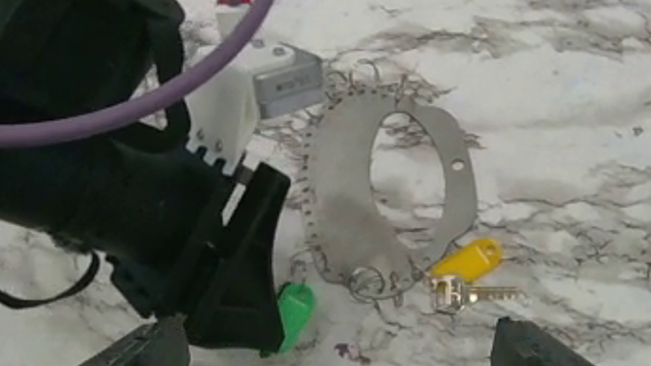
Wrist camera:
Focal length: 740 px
Input: Can you tell me if the perforated plate at x=355, y=244 is right or left of the yellow key at x=474, y=259 in this shot?
A) left B) right
Output: A
Input: Given a maximum jaw aperture of 4.7 cm, is the perforated plate at x=355, y=244 narrow enough to be grasped between the jaws?
A) No B) Yes
Output: A
Input: Taking the perforated plate at x=355, y=244 as the fixed target, in which direction, right or left, must the brass key at x=457, y=295 travel within the frame?
A) right B) left
Output: B
